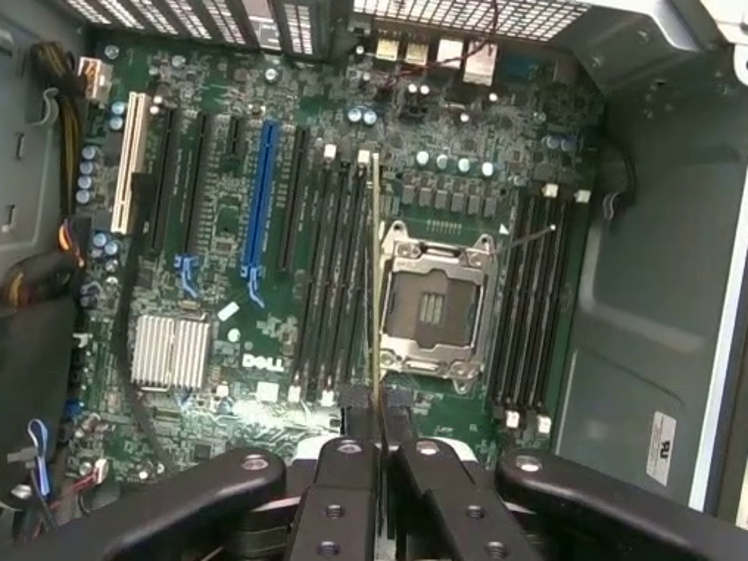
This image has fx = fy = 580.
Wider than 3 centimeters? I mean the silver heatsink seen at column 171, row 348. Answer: yes
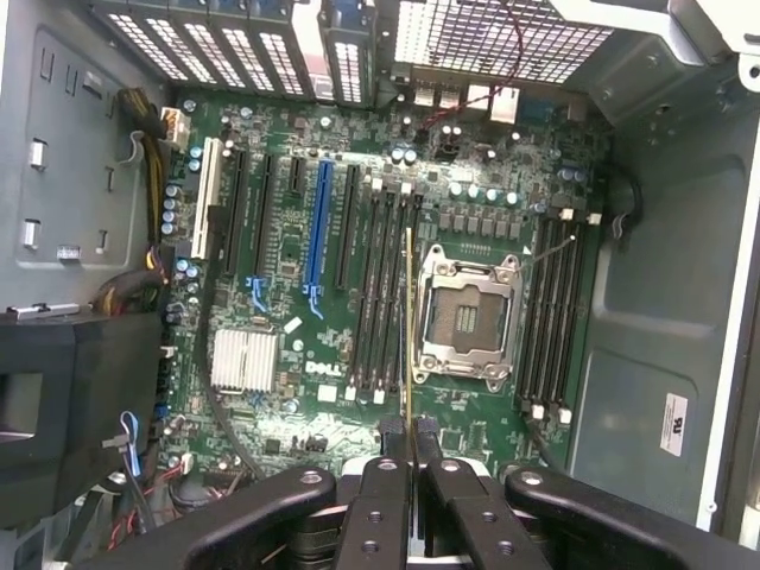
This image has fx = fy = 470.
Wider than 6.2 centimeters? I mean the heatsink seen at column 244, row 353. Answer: no
